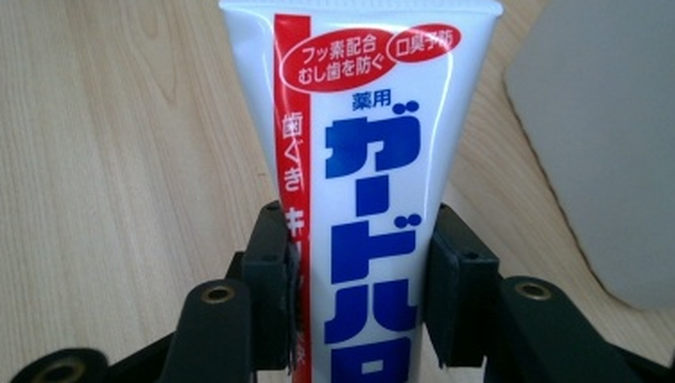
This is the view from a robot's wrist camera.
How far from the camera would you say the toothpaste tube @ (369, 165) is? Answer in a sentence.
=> As far as I can tell, the toothpaste tube @ (369, 165) is 3.0 in from the camera.
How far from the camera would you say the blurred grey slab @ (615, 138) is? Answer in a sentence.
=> As far as I can tell, the blurred grey slab @ (615, 138) is 6.1 in from the camera.
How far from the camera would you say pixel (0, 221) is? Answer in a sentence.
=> As far as I can tell, pixel (0, 221) is 6.9 in from the camera.
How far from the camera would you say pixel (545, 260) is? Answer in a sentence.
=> As far as I can tell, pixel (545, 260) is 7.3 in from the camera.
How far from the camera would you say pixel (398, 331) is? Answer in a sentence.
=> As far as I can tell, pixel (398, 331) is 3.4 in from the camera.
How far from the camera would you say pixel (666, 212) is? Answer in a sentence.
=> As far as I can tell, pixel (666, 212) is 5.5 in from the camera.
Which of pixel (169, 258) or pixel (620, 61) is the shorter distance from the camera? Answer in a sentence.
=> From the camera's viewpoint, the closer of pixel (169, 258) and pixel (620, 61) is pixel (620, 61).
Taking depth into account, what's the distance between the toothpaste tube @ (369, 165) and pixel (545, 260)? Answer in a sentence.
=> A straight line from the toothpaste tube @ (369, 165) to pixel (545, 260) would be 5.8 in long.
